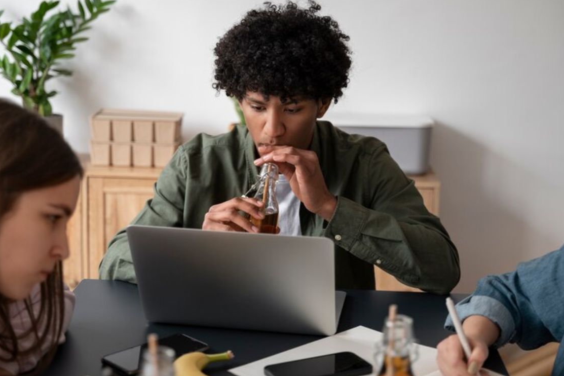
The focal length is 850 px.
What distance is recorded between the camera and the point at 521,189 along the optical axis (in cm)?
364

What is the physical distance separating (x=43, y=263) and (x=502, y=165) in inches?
109

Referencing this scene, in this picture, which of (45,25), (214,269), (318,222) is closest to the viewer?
(214,269)

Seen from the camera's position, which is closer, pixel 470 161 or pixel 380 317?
pixel 380 317

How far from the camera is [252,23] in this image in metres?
2.11

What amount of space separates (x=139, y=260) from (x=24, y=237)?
0.42 meters

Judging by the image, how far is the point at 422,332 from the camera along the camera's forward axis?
5.21ft

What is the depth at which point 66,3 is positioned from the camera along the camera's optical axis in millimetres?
3544

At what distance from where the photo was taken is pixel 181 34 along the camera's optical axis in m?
3.57

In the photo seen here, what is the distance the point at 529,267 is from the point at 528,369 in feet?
5.35

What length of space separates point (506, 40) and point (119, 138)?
1.64 metres

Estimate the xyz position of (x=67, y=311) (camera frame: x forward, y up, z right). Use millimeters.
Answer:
(1530, -223, -388)

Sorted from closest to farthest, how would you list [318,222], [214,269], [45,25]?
[214,269] → [318,222] → [45,25]

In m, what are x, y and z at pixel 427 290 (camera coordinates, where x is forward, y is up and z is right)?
(1.90, -0.23, 0.33)

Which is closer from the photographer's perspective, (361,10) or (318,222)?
(318,222)

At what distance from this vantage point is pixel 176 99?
3.63 m

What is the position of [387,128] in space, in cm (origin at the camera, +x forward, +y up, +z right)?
(336, 23, 42)

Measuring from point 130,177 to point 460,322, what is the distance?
2.05 metres

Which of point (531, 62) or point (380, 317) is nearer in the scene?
point (380, 317)

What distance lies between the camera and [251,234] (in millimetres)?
1461

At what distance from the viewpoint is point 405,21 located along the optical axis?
11.5 feet

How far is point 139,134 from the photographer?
11.1ft

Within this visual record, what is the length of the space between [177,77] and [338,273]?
5.72ft
